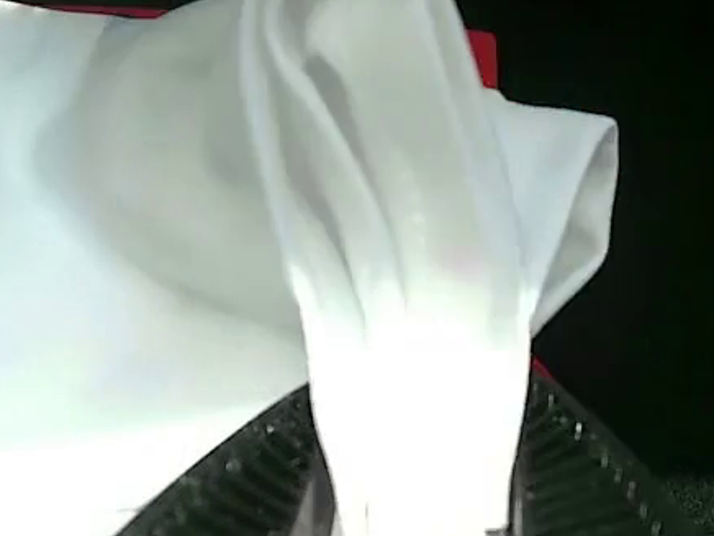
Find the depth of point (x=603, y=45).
Roughly 0.225 metres from the viewpoint.
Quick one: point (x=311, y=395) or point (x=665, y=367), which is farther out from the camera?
Point (x=665, y=367), it's more distant.
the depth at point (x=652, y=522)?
The depth is 0.091 metres.
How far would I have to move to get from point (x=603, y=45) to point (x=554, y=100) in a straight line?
Around 0.024 metres, point to point.
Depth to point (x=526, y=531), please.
I'd say 0.091 metres.
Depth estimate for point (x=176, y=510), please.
Roughly 0.096 metres.
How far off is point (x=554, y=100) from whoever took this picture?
Roughly 0.221 metres.
